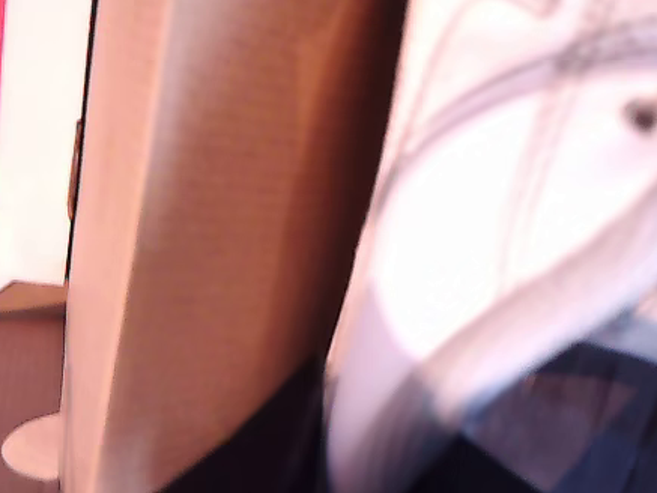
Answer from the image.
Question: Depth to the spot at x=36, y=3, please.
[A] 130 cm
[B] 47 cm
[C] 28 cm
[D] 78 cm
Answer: [C] 28 cm

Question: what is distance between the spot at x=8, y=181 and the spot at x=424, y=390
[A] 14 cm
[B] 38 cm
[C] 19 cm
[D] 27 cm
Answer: [D] 27 cm

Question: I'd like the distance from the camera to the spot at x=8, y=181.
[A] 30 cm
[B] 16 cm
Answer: [A] 30 cm

